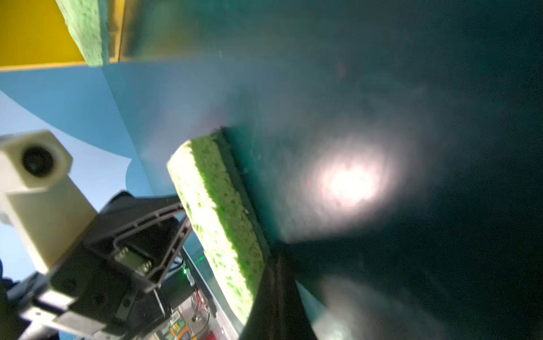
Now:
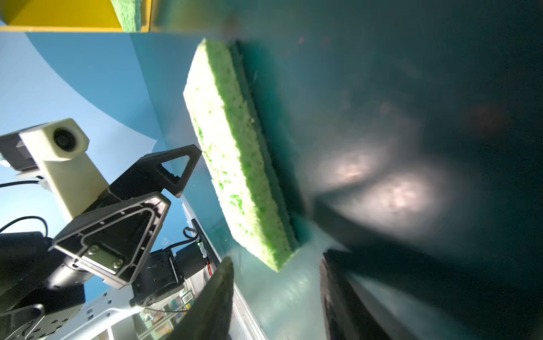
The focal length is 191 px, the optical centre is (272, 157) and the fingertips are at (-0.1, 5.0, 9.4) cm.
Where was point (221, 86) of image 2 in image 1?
[211, 187]
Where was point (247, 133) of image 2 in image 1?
[243, 227]
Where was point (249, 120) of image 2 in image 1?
[243, 212]
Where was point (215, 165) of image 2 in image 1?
[207, 246]
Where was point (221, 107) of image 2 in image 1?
[213, 208]
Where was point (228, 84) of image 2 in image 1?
[218, 180]
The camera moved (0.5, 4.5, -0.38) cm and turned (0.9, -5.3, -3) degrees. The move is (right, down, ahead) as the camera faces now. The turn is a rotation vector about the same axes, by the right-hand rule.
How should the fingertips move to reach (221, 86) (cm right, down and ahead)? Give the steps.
Same point in image 1: (211, 187)
Lens distortion: small
Without the rotation = (211, 187) rotated by (-0.9, 5.3, 3) degrees = (228, 187)
Shift in y = 187 - 86 = 101 px
Pixels from centre = 187 - 157 = 30 px
Depth = (focal length * move down - pixels from centre * move ahead) / shift = (191 * 4.5 - 30 * (-0.38)) / 101 = (859.5 - (-11.4)) / 101 = 870.9 / 101 = 8.6 cm
Right of the camera ≈ -2.3 cm
Down from the camera ≈ -3.0 cm
From the fingertips = (right, down, depth) - fingertips = (-2.3, -3.0, 8.6) - (-0.1, 5.0, 9.4) = (-2.2, -8.0, -0.8) cm
Between the fingers? no
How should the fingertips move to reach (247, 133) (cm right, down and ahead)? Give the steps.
Same point in image 1: (243, 227)
Lens distortion: small
Without the rotation = (243, 227) rotated by (-0.9, 5.3, 3) degrees = (257, 229)
Shift in y = 229 - 133 = 96 px
Pixels from centre = 229 - 157 = 72 px
Depth = (focal length * move down - pixels from centre * move ahead) / shift = (191 * 4.5 - 72 * (-0.38)) / 96 = (859.5 - (-27.36)) / 96 = 886.86 / 96 = 9.2 cm
Right of the camera = (x - centre x) * depth / focal length = (247 - 272) * 9.2 / 191 = -1.2 cm
Down from the camera = (y - centre y) * depth / focal length = (133 - 157) * 9.2 / 191 = -1.2 cm
From the fingertips = (right, down, depth) - fingertips = (-1.2, -1.2, 9.2) - (-0.1, 5.0, 9.4) = (-1.1, -6.2, -0.2) cm
Between the fingers? no
